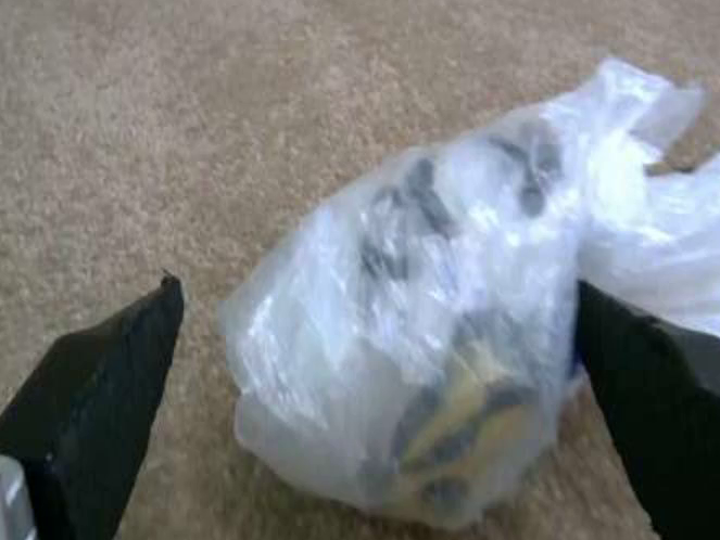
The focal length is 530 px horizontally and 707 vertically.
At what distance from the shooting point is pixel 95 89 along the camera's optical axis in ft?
0.912

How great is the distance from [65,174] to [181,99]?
0.233 ft

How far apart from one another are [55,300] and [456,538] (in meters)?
0.151

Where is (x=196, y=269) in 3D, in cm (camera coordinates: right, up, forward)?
(-6.4, 0.0, 20.1)

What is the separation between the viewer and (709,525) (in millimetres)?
87

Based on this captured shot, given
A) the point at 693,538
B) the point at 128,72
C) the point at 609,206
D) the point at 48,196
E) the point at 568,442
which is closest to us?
the point at 693,538

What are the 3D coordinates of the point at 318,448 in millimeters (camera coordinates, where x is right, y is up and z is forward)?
(-9, -28, 107)

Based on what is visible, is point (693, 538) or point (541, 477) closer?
point (693, 538)

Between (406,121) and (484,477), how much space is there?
7.58 inches

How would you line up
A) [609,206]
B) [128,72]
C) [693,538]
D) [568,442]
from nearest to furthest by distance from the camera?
1. [693,538]
2. [609,206]
3. [568,442]
4. [128,72]

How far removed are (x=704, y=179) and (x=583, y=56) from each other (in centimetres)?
23.7

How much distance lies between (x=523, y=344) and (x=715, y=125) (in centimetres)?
26.9

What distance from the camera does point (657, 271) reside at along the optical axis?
129mm

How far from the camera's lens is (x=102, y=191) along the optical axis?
8.87 inches

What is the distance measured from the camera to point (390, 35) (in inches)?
13.87

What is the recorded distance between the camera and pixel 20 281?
188mm

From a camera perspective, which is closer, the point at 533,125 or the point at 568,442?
the point at 533,125

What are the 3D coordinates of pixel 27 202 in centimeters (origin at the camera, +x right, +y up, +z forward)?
(-14.2, 2.2, 21.7)

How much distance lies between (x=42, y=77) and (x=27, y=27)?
0.055 m

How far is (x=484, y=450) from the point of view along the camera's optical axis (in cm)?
11.1

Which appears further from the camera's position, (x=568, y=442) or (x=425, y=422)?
(x=568, y=442)

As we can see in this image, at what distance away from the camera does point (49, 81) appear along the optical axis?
279mm

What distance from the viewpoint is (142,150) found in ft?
0.812
